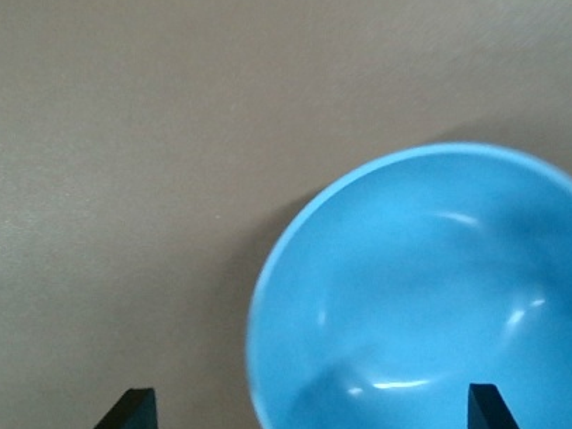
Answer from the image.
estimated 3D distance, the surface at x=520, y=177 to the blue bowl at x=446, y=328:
7.7 centimeters.
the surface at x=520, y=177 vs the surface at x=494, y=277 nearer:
The surface at x=520, y=177.
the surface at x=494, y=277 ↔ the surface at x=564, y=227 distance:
4.1 centimeters.
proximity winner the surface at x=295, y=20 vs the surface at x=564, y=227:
The surface at x=564, y=227.
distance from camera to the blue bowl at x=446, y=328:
22.3 centimeters.
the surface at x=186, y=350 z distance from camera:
23.7 centimeters.
